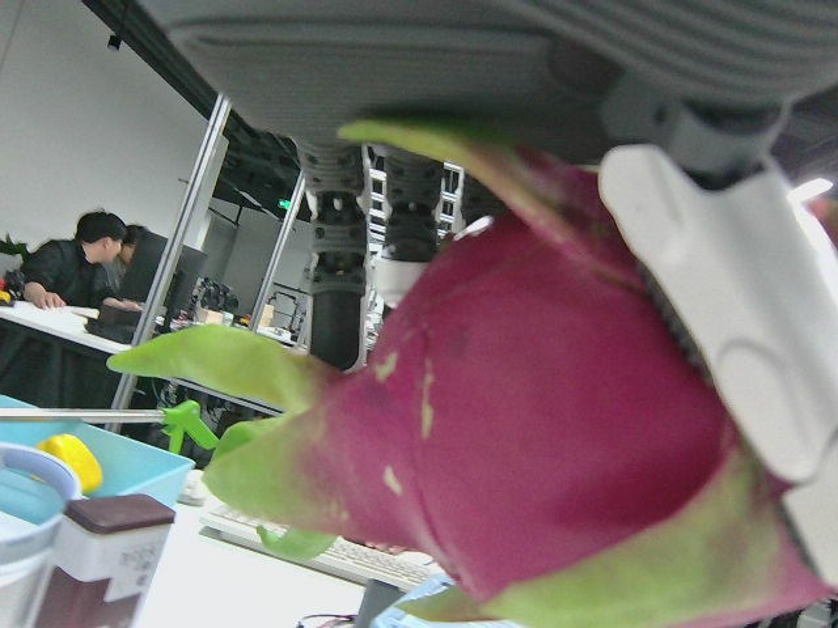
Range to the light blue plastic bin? Depth: 84.3 cm.
